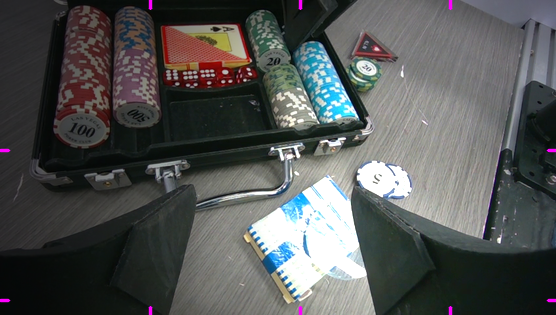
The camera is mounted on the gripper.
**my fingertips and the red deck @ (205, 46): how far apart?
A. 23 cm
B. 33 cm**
A

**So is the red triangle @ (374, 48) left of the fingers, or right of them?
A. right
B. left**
A

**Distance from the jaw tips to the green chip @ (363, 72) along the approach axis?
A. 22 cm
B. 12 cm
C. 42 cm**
A

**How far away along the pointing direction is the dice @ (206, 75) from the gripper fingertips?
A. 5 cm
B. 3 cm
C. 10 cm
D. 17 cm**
D

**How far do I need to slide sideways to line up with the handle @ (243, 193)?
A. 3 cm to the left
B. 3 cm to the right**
A

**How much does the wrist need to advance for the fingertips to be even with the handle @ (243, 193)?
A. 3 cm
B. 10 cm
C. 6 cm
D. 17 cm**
C

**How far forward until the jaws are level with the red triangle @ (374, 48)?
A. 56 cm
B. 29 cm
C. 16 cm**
B

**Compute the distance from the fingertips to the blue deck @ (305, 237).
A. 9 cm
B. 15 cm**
A

